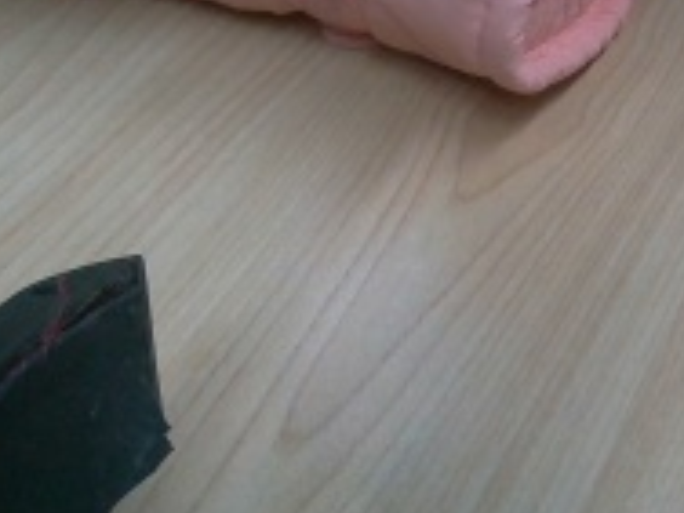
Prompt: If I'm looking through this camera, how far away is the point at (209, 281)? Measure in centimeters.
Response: I'd estimate 15.6 cm.

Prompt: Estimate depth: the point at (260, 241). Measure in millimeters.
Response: Roughly 160 mm from the viewpoint.

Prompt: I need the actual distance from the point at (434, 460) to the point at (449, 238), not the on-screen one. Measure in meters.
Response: approx 0.046 m

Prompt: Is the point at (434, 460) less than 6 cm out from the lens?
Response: No.

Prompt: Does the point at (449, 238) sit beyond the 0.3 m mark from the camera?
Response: No.

